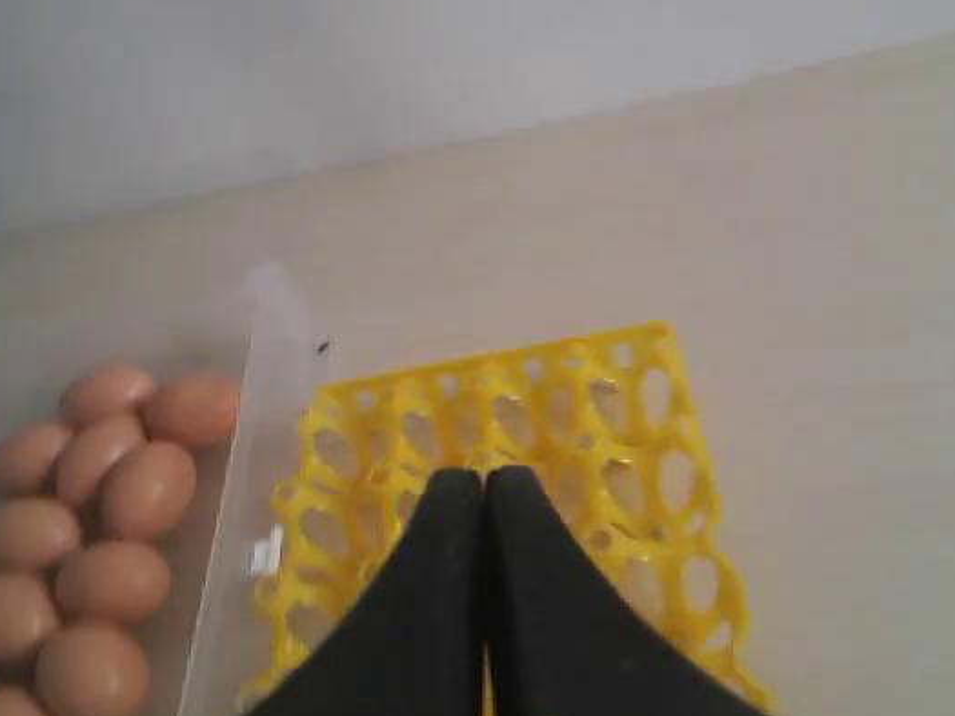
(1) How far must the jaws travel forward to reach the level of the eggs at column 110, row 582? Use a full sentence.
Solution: Ignoring sideways offset, the eggs at column 110, row 582 is ahead of the fingertips along the gripper's pointing direction by 24.2cm.
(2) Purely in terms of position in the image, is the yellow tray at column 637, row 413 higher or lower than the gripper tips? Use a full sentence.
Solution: The yellow tray at column 637, row 413 is higher in the image.
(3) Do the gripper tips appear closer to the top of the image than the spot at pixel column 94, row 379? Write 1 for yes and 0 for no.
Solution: 0.
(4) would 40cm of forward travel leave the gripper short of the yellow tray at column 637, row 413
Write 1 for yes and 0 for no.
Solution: 0
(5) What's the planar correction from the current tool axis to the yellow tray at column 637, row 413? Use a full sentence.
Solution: To line the gripper up with the yellow tray at column 637, row 413 in its own frame, it should move 8.0cm to the right and 13.0cm down.
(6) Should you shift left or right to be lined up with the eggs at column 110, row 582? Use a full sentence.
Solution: The eggs at column 110, row 582 lies to the gripper's left.
